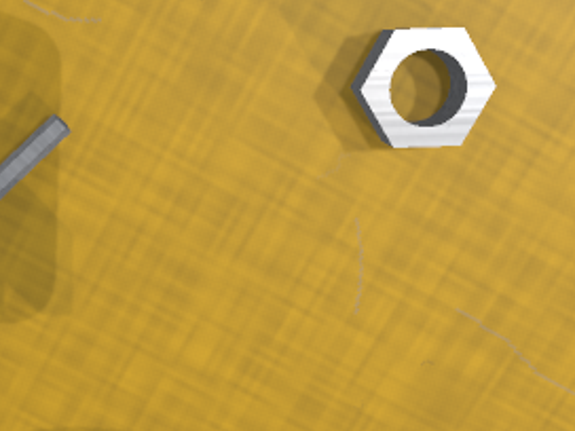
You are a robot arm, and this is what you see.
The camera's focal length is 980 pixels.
(1) dist the nut @ x=457, y=102 to the spot at x=151, y=34?
Solution: approx 0.053 m
(2) How far does the camera sit from the nut @ x=457, y=102?
Solution: It's roughly 0.168 m from the lens.
(3) The spot at x=161, y=413 — depth?
Solution: 0.180 m from the camera.
(4) What is the depth value of the spot at x=341, y=404?
Solution: It's about 0.184 m away.
